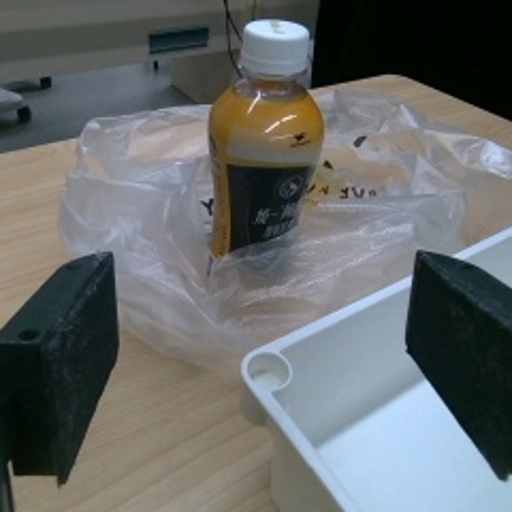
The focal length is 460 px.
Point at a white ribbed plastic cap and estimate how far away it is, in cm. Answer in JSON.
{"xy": [276, 39], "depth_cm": 19.7}
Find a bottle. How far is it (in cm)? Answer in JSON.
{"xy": [267, 124], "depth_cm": 21.2}
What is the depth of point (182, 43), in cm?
149.0
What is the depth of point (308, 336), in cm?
18.4
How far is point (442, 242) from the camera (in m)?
0.227
